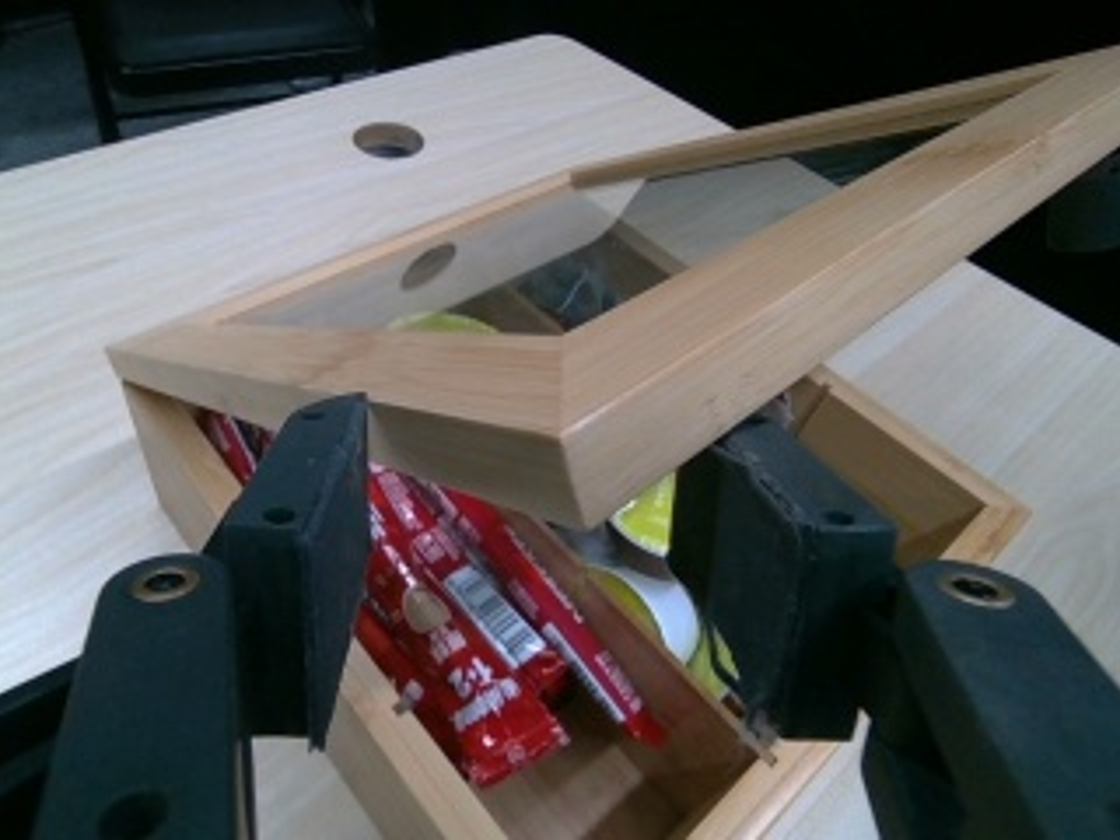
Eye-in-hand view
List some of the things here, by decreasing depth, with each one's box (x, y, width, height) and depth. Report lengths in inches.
1. red stick packet: [200, 410, 59, 73]; 10.3 in
2. yellow coffee capsule: [609, 472, 67, 84]; 9.4 in
3. wooden box: [126, 371, 900, 469]; 8.7 in
4. red stick packet: [354, 602, 122, 178]; 8.4 in

